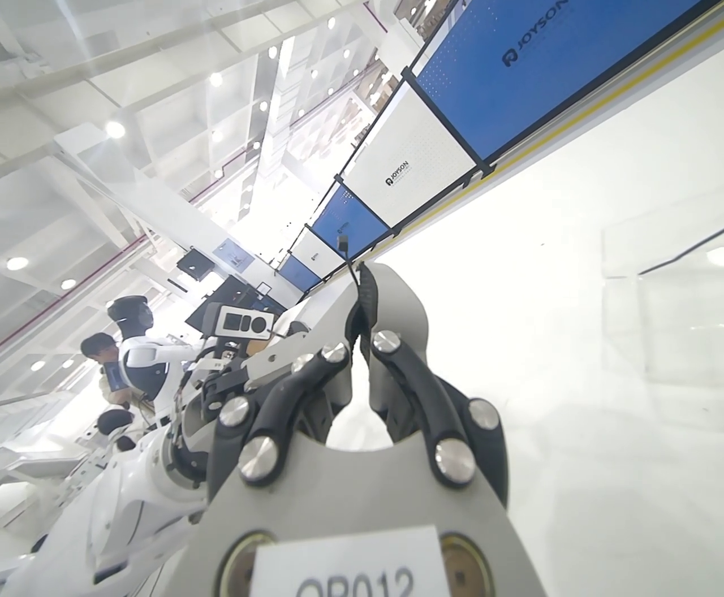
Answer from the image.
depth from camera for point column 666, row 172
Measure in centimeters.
21.9 cm.
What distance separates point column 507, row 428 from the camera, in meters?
0.182 m.
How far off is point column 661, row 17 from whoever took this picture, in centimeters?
127.1 cm.
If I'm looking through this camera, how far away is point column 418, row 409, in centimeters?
6.9 cm.
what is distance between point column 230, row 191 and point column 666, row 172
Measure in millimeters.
6671 mm.
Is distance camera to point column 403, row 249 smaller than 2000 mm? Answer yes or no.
Yes.
